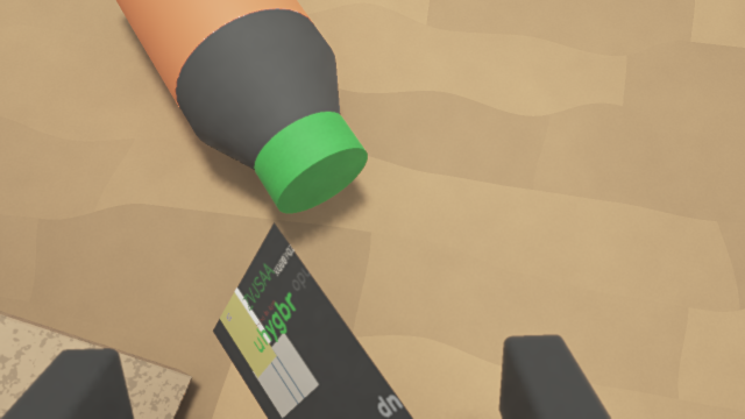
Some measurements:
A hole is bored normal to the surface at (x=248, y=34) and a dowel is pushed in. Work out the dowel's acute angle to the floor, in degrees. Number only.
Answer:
88
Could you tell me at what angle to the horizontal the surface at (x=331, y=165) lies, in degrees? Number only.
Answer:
90
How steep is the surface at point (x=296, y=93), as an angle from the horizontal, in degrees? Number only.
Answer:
31
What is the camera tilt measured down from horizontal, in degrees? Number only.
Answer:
70
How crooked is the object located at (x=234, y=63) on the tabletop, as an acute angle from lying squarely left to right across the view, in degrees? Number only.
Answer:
57
